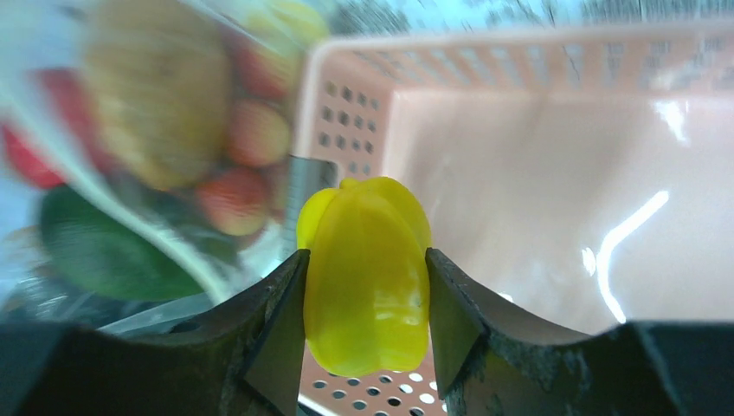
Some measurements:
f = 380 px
what depth is the surface at x=494, y=49 at
Tell me briefly. -> Approximately 16.6cm.
Range to the surface at x=652, y=283? Tell me briefly. -> The surface at x=652, y=283 sits about 20.0cm away.
Let me check the distance from the surface at x=494, y=49 to the surface at x=254, y=133. Tell me briefly. -> 12.4cm
Give me the depth of the surface at x=525, y=187. Tell me briefly. -> Depth: 22.8cm.
More than 30cm between the camera and the surface at x=606, y=295? -> No.
So how far away from us is the surface at x=613, y=150 in this picture? Tell me briefly. -> That's 20.5cm.
